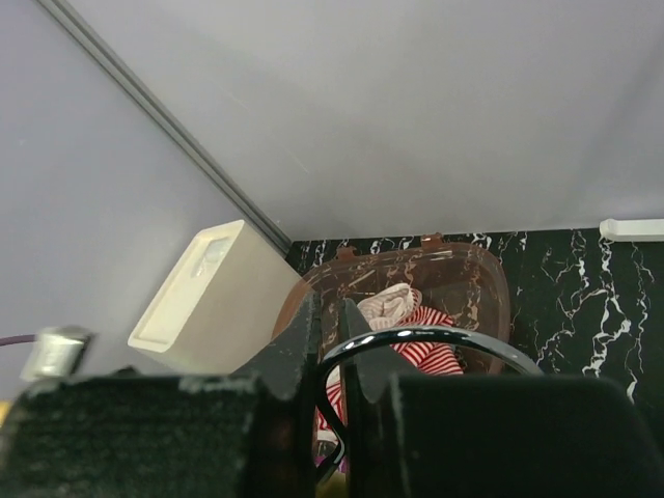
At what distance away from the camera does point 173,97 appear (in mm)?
781

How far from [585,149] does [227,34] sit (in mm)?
563

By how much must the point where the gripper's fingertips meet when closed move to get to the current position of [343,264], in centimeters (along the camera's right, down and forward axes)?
(1.7, 0.2, 66.5)

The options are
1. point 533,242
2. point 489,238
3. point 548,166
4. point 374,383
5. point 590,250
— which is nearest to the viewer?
point 374,383

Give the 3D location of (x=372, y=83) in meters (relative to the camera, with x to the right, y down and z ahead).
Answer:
(0.055, -0.256, 0.610)

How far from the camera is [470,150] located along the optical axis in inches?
25.77

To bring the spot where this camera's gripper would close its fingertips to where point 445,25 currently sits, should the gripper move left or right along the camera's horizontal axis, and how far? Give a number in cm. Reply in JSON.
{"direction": "right", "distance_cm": 13.9}

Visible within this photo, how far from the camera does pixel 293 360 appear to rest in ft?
0.285

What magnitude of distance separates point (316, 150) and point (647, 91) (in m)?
0.504

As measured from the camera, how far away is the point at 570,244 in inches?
27.47

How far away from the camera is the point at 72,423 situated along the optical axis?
32 mm

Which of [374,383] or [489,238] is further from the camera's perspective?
[489,238]

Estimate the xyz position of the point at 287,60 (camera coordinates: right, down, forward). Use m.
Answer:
(-0.075, -0.298, 0.625)

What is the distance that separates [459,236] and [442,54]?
39.4 centimetres

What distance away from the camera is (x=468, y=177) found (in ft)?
2.310

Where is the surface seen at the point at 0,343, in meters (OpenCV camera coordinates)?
(-0.514, 0.138, 0.615)

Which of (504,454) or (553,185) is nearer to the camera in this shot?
(504,454)

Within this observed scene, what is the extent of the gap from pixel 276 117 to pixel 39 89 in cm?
39.4

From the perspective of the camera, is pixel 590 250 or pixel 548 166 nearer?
pixel 548 166

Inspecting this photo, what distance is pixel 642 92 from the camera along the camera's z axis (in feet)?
1.623

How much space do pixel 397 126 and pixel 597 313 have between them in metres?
0.422

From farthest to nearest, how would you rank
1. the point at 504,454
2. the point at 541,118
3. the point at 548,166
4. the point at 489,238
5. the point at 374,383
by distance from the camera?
the point at 489,238, the point at 548,166, the point at 541,118, the point at 374,383, the point at 504,454

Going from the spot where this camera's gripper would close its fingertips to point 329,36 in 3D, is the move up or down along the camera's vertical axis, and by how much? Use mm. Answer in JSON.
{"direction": "up", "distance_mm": 325}

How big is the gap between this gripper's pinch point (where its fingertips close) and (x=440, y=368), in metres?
0.523

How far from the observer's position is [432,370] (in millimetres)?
627

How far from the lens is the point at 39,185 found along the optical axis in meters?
0.671

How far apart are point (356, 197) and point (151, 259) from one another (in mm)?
437
